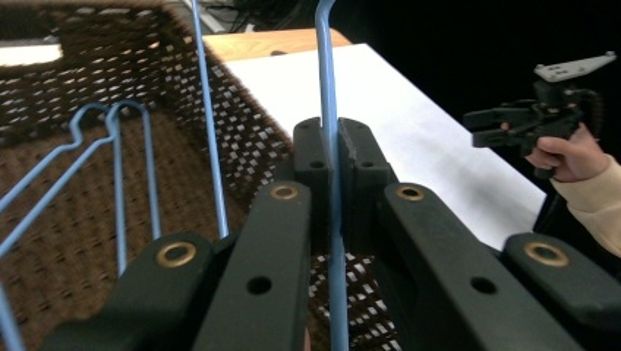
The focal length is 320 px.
Query: Tell me the distance from the camera to the point at (390, 275). Use cm. Round it.
Result: Estimated at 8 cm.
Query: Say the depth of the point at (293, 114). Use cm. Round it.
Result: About 47 cm from the camera.
Query: Next: depth of the point at (399, 111) minus depth of the point at (541, 139). Use cm. Round it.
Result: 19 cm farther.
Query: What's the camera's distance to the point at (177, 151) (cm)? Round it.
Result: It's about 34 cm away.
Query: Identify the one closer to the camera: the point at (394, 129) or the point at (167, 168).
Result: Looks like the point at (167, 168).
